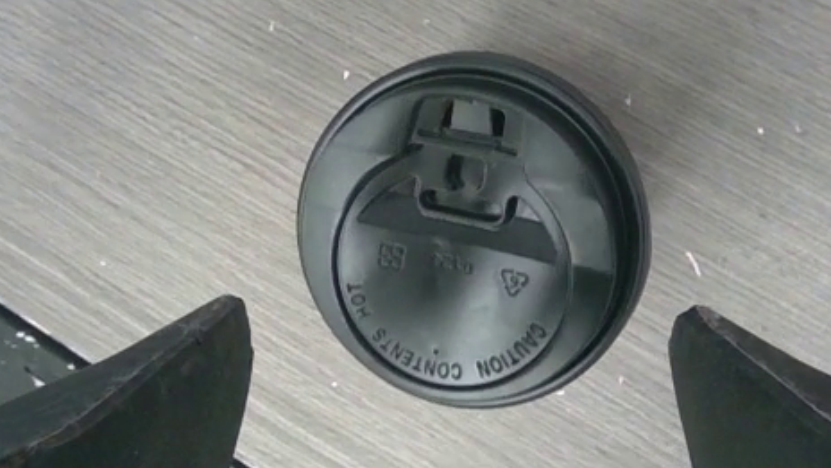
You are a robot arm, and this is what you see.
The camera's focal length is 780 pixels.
[request] Does the ray from the fingers go within 44 millimeters of the black lid located at x=475, y=244?
[A] No
[B] Yes
[reply] B
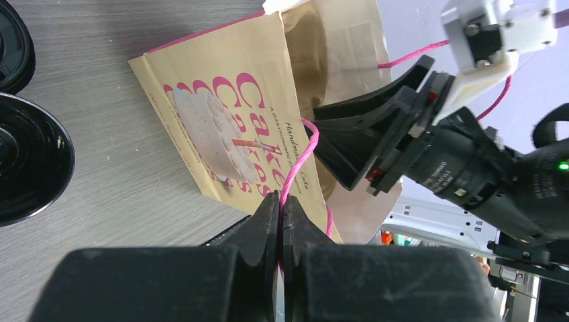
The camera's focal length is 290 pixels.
[request] Does the ray from the fingers go within 10 millimeters of the bag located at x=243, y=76?
[A] Yes
[B] No
[reply] B
